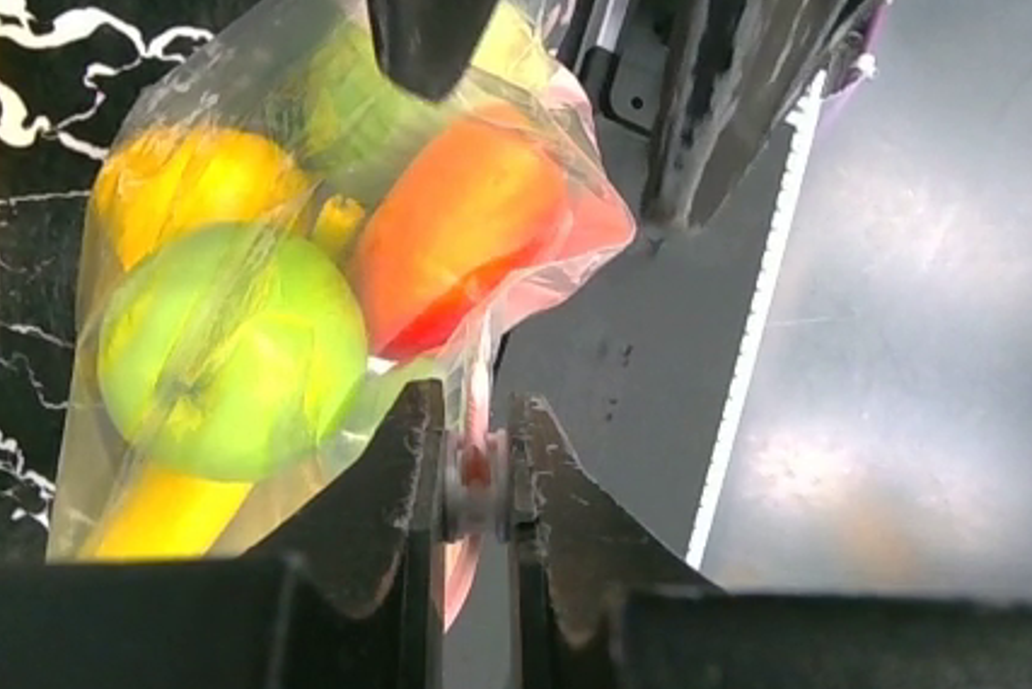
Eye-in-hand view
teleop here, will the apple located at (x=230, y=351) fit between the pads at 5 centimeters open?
no

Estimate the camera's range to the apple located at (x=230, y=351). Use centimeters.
The depth is 26.2 centimeters.

